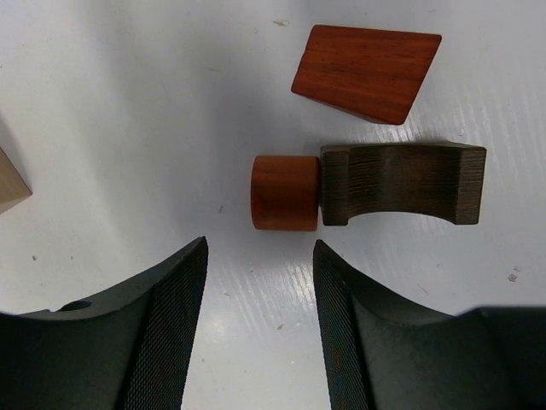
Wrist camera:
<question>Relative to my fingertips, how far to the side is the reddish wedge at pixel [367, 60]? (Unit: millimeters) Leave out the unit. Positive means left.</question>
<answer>-40</answer>
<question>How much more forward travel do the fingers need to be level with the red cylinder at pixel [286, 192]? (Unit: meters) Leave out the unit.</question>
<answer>0.015</answer>
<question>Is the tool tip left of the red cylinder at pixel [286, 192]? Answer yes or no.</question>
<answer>yes</answer>
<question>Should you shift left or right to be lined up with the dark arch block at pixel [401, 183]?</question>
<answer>right</answer>
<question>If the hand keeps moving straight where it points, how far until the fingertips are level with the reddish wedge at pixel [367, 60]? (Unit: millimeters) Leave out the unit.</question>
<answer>37</answer>
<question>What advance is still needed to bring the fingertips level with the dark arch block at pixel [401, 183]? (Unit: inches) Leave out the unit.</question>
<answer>0.5</answer>
